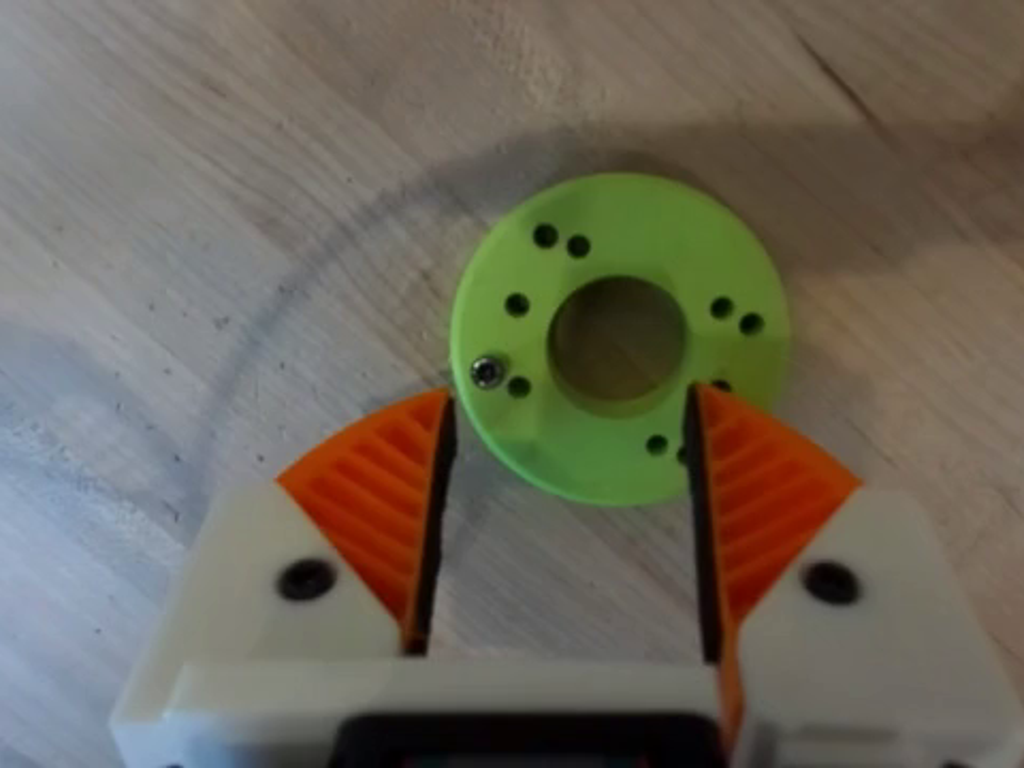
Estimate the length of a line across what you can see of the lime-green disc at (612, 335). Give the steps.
True size ≈ 8.6 cm
Edges: (498, 453), (732, 213)
Size in the image = √((732 − 498)² + (453 − 213)²) = 335 px
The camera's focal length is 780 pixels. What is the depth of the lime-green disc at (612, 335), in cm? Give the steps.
Distance = focal length × true size / size in the image = 780 × 8.6 / 335 = 20.0 cm
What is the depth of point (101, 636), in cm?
24.8
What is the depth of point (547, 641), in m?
0.245
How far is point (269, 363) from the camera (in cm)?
22.7
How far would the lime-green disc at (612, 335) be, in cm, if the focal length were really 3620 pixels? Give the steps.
Distance = focal length × true size / size in the image = 3620 × 8.6 / 335 = 92.9 cm
